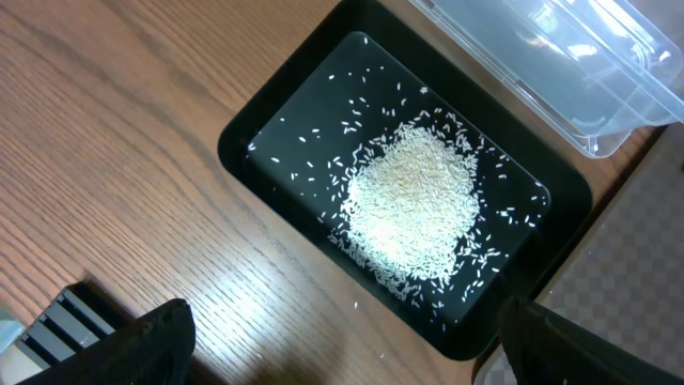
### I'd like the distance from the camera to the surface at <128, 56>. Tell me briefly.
31.4 centimetres, roughly.

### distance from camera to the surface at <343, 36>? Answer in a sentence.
The camera is 32.0 centimetres from the surface at <343, 36>.

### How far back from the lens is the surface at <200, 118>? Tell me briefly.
About 31.3 centimetres from the camera.

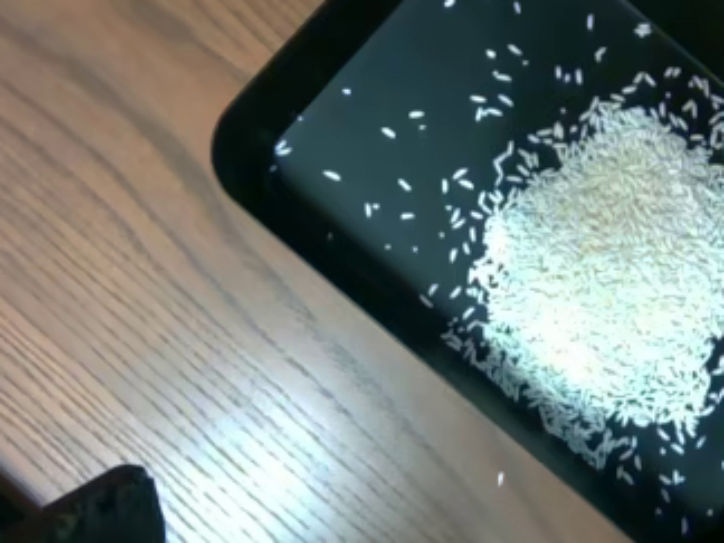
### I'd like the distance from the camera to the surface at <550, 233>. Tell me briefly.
30.4 centimetres, roughly.

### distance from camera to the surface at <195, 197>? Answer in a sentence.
The camera is 32.4 centimetres from the surface at <195, 197>.

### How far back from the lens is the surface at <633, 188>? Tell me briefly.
About 30.0 centimetres from the camera.

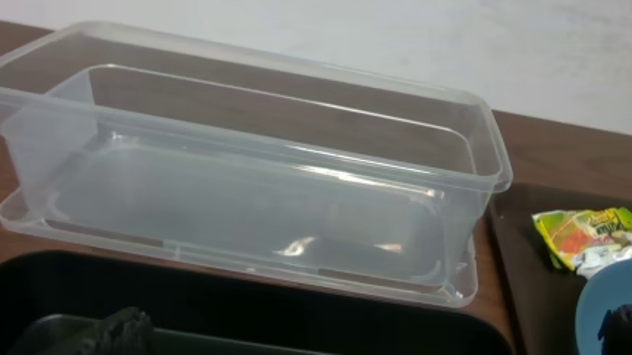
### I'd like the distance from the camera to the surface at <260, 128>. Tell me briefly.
41.2 centimetres, roughly.

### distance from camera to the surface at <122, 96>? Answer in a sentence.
The camera is 41.1 centimetres from the surface at <122, 96>.

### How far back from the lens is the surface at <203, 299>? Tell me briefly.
About 27.6 centimetres from the camera.

